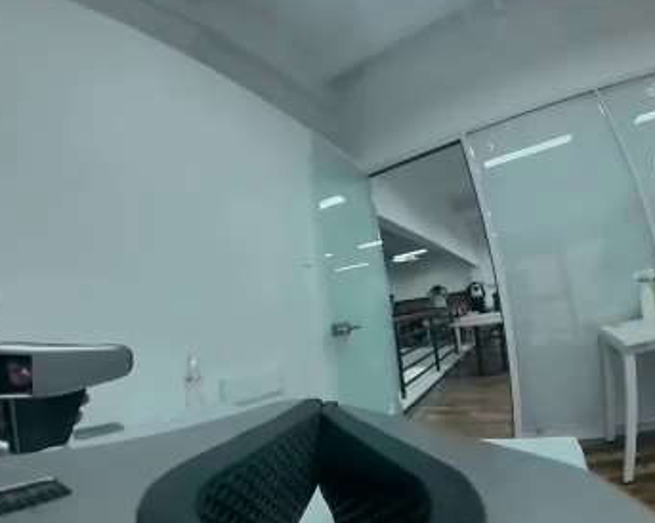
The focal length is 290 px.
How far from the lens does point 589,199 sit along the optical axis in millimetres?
1474

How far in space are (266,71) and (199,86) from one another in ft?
3.362

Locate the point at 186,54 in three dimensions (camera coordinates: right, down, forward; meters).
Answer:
(-0.778, -1.139, 1.285)

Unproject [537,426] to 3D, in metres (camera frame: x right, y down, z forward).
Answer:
(1.372, 1.089, 1.508)

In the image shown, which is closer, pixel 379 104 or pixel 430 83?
pixel 430 83

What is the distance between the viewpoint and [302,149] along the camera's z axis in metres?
1.911

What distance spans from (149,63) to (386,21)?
6.272 feet

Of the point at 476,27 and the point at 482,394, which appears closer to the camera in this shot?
the point at 476,27

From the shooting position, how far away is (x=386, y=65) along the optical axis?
8.093ft

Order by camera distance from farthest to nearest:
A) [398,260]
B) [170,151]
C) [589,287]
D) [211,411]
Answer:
1. [398,260]
2. [589,287]
3. [170,151]
4. [211,411]

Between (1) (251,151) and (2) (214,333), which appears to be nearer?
(2) (214,333)

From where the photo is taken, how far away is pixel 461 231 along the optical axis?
3099mm

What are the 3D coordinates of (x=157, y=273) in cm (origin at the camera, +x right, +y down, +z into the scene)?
(-64.6, 5.0, 100.5)

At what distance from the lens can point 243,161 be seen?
1469 millimetres

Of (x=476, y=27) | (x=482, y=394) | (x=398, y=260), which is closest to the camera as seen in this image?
(x=476, y=27)

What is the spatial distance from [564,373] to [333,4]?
3.101 m

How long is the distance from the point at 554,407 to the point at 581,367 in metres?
0.308

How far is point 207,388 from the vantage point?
1054 mm

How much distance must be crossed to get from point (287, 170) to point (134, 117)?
3.034ft

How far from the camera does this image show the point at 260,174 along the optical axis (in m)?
1.549

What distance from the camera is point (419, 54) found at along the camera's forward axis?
2.273 meters

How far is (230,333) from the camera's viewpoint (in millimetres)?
1199

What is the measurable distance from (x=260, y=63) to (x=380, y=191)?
1600 mm
